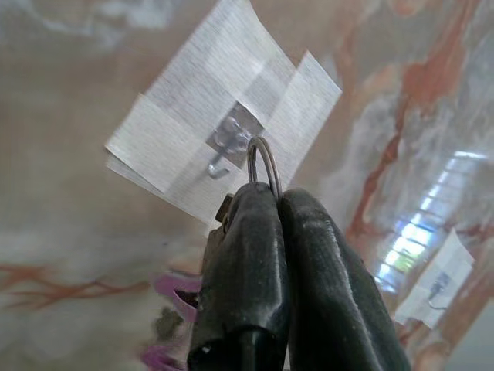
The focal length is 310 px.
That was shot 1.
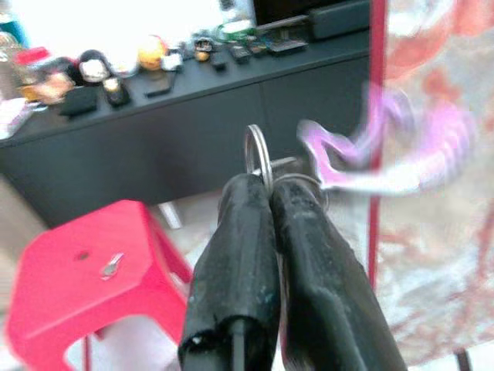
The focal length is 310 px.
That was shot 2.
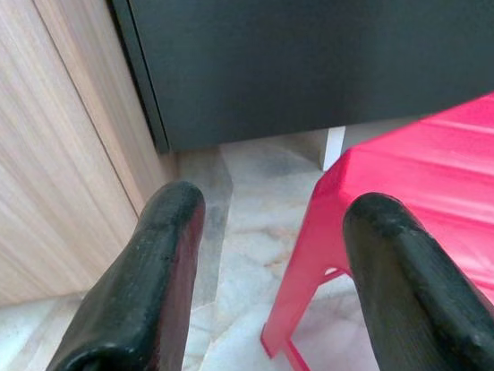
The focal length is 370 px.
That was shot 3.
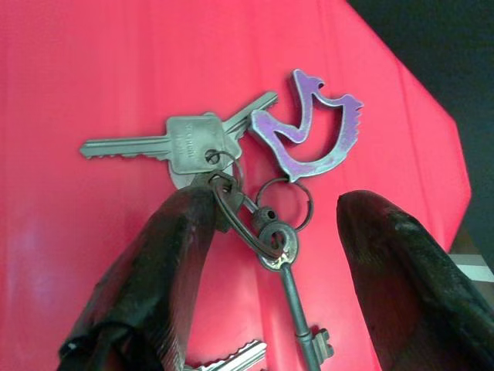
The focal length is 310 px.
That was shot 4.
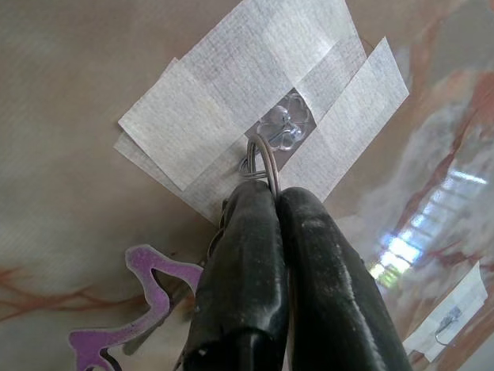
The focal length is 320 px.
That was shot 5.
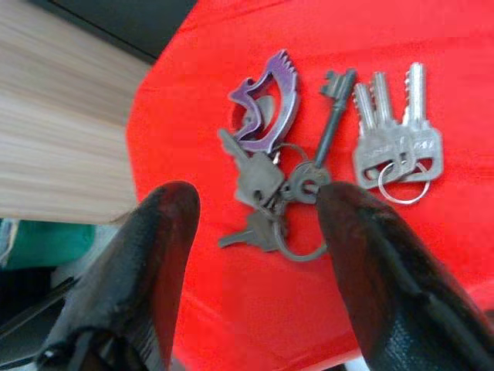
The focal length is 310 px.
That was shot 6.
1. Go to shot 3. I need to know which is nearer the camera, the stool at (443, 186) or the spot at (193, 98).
stool at (443, 186)
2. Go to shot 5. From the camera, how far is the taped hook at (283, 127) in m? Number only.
0.125
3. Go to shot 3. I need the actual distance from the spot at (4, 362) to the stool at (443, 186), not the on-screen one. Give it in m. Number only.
0.753
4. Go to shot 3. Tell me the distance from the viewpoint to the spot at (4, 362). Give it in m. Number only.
0.639
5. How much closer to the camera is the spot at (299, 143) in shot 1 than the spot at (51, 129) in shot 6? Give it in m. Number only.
0.340
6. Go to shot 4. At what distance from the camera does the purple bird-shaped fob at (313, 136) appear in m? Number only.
0.144
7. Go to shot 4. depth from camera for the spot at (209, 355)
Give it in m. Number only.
0.109
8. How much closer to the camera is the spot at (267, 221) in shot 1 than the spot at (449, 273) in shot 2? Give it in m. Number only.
0.333
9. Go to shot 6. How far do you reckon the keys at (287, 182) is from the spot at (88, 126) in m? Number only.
0.474
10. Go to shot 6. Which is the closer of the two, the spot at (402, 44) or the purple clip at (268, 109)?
spot at (402, 44)
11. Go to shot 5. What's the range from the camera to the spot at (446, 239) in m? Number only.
0.241
